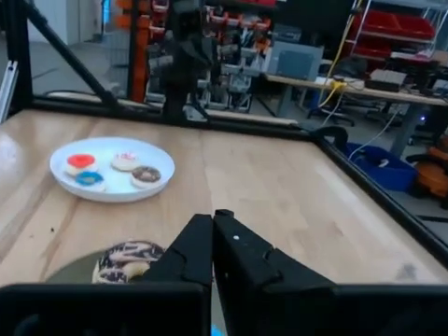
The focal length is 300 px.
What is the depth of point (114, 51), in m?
2.62
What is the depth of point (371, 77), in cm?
229.2
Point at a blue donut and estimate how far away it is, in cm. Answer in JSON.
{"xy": [88, 178], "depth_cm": 43.6}
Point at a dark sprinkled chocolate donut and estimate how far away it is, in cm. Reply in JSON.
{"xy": [125, 261], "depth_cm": 28.0}
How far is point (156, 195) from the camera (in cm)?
45.7
